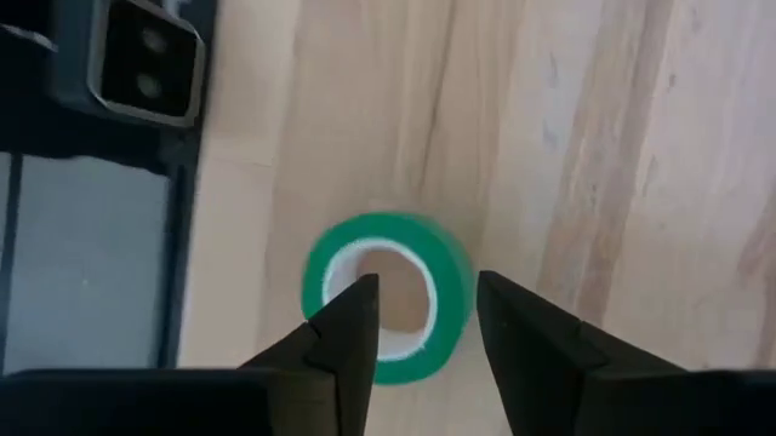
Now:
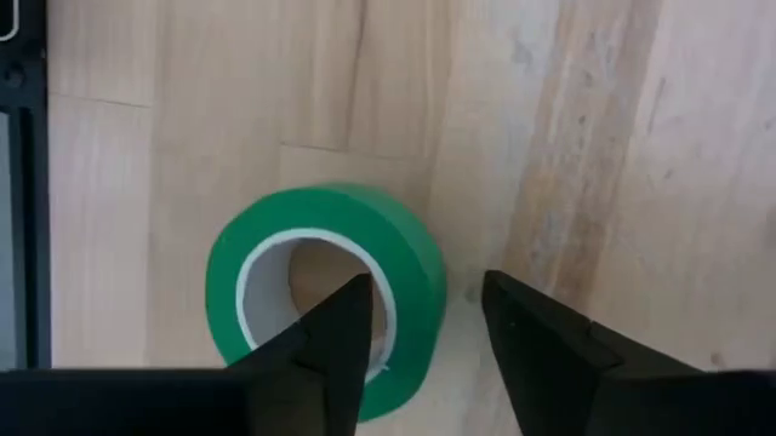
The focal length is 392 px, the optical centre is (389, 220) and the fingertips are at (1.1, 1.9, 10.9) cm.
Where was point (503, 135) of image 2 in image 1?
[537, 194]
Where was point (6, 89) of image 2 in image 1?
[171, 152]
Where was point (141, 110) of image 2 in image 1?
[266, 169]
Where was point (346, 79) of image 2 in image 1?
[421, 151]
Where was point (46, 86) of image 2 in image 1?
[198, 151]
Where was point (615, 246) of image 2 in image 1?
[622, 279]
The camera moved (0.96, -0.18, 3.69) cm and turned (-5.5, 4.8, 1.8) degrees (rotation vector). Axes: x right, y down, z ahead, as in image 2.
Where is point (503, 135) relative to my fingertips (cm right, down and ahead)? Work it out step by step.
Match in image 1: (537, 194)
Lens distortion: small
Corrected for the turn = (537, 194) rotated by (5.5, -4.8, -1.8) degrees = (501, 153)
Shift in y = 153 - 135 = 18 px
Pixels from centre = 153 - 220 = -67 px
Depth = (focal length * move down - pixels from centre * move ahead) / shift = (392 * (-0.18) - (-67) * 3.69) / 18 = (-70.56 - (-247.23)) / 18 = 176.67 / 18 = 9.8 cm
Right of the camera = (x - centre x) * depth / focal length = (503 - 389) * 9.8 / 392 = 2.9 cm
Down from the camera = (y - centre y) * depth / focal length = (135 - 220) * 9.8 / 392 = -2.1 cm
From the fingertips = (right, down, depth) - fingertips = (2.9, -2.1, 9.8) - (1.1, 1.9, 10.9) = (1.8, -4.0, -1.1) cm
Would closing now pinch that exact spot? no
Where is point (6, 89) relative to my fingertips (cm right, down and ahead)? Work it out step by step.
Match in image 1: (171, 152)
Lens distortion: small
Corrected for the turn = (171, 152) rotated by (5.5, -4.8, -1.8) degrees = (118, 116)
Shift in x = 118 - 6 = 112 px
Pixels from centre = 118 - 389 = -271 px
Depth = (focal length * move right - pixels from centre * move ahead) / shift = (392 * 0.96 - (-271) * 3.69) / 112 = (376.32 - (-999.99)) / 112 = 1376.31 / 112 = 12.3 cm
Right of the camera = (x - centre x) * depth / focal length = (6 - 389) * 12.3 / 392 = -12.0 cm
Down from the camera = (y - centre y) * depth / focal length = (89 - 220) * 12.3 / 392 = -4.1 cm
From the fingertips = (right, down, depth) - fingertips = (-12.0, -4.1, 12.3) - (1.1, 1.9, 10.9) = (-13.1, -6.0, 1.4) cm
Would closing now pinch that exact spot? no
